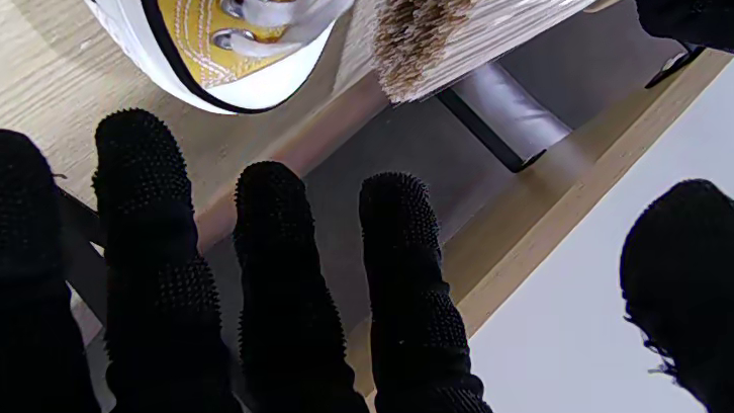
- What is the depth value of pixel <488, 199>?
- The distance from the camera to pixel <488, 199> is 19.1 inches.
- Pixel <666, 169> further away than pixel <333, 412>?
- yes
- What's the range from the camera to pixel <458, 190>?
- The z-distance from the camera to pixel <458, 190> is 19.5 inches.
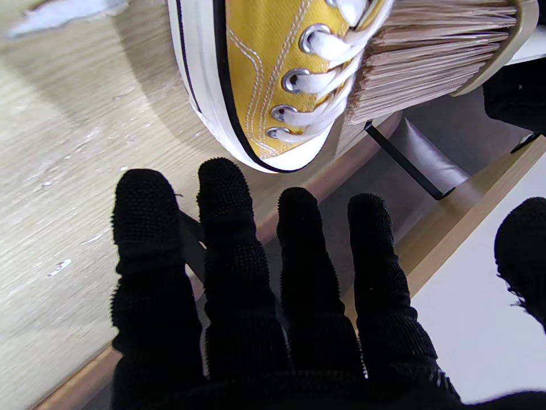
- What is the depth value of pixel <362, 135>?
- The distance from the camera to pixel <362, 135> is 18.2 inches.
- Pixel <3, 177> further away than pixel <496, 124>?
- no
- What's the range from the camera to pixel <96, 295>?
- The z-distance from the camera to pixel <96, 295> is 10.7 inches.
